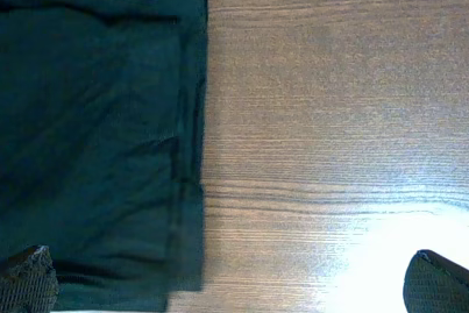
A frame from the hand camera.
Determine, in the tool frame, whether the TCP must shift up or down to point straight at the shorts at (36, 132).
down
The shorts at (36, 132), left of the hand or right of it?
left
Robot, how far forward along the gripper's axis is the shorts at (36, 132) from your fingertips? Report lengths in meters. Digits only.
0.260
